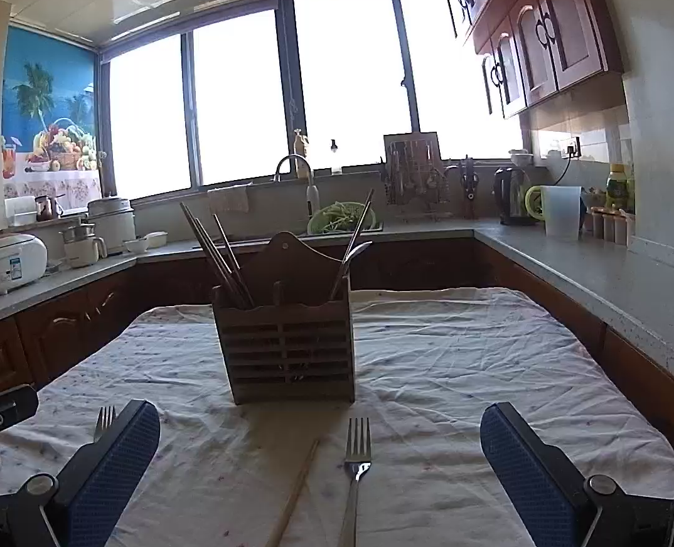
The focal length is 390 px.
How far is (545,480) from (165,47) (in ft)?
9.232

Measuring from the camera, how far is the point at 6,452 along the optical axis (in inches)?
11.40

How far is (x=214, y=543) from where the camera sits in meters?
0.219

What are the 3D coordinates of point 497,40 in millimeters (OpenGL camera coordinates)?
(736, 1060, -1413)

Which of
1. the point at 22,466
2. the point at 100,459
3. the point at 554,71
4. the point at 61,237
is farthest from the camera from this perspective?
the point at 61,237

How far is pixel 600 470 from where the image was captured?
23.6cm

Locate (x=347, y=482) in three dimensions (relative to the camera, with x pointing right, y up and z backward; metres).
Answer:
(0.011, -0.172, -0.286)

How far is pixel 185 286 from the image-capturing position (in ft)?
5.189

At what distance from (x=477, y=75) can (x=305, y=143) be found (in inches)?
40.76

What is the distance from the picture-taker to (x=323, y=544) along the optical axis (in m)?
0.221

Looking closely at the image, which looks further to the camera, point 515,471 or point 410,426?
point 410,426

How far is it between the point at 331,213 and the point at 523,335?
133.2 centimetres

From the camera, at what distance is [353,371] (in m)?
0.413

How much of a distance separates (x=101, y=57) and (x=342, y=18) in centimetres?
170.8

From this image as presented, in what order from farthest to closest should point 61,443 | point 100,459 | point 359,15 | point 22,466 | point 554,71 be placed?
point 359,15 > point 554,71 > point 61,443 > point 22,466 > point 100,459

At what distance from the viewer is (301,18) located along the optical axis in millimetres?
1982

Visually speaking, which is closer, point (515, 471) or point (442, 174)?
point (515, 471)

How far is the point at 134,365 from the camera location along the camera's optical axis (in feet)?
1.778

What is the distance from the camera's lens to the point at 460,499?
0.249m

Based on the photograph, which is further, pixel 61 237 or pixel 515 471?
pixel 61 237

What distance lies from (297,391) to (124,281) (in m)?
1.389

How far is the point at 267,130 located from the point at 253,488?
2.168 meters

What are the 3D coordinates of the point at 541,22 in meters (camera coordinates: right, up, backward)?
(0.694, 0.845, -0.956)
